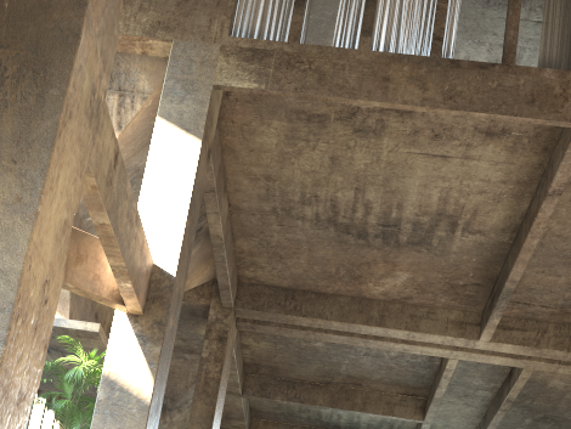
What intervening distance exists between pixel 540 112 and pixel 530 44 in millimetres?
7035

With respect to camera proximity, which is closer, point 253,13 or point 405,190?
point 253,13

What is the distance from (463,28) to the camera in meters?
19.7

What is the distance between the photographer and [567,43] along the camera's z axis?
13976 millimetres

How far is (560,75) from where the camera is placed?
527 inches

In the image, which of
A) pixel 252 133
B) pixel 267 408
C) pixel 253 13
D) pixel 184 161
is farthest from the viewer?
pixel 267 408

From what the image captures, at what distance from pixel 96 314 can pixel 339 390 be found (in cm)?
973

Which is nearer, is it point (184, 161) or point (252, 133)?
point (184, 161)

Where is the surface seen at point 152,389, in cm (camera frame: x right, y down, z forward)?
(-147, 192, 1163)

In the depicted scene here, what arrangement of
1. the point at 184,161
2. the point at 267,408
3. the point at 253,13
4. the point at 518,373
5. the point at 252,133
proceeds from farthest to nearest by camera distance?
the point at 267,408, the point at 518,373, the point at 252,133, the point at 253,13, the point at 184,161

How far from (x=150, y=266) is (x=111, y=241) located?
1792mm

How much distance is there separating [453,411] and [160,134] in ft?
47.3

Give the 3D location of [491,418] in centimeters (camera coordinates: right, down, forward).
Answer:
(461, 455, 2381)

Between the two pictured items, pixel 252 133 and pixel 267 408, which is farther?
pixel 267 408

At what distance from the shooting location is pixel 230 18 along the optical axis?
13832 millimetres

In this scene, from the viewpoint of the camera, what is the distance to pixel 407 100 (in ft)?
43.5

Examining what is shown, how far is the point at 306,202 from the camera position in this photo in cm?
1698

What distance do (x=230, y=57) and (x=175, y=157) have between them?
151cm

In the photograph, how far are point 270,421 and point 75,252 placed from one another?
57.3 ft

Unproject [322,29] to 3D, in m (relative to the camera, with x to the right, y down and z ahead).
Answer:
(0.65, -3.28, 20.26)

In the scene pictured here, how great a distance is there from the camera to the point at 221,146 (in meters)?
15.8

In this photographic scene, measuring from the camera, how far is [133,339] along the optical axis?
39.0ft

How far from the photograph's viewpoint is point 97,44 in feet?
18.5
